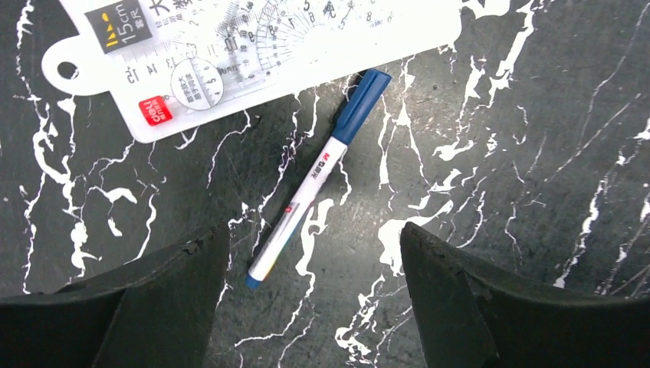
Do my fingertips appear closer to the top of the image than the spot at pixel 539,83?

no

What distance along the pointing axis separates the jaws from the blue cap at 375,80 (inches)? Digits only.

2.5

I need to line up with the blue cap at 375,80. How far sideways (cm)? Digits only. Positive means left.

-3.0

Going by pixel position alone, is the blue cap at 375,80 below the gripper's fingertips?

no

